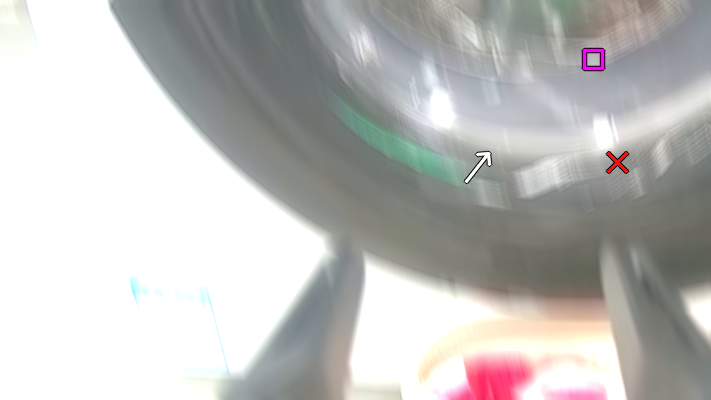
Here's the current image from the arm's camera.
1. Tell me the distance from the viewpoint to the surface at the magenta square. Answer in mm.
391 mm
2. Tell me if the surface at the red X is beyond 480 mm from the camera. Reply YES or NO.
NO
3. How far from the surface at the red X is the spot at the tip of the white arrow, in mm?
86 mm
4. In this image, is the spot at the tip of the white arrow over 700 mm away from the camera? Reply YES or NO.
NO
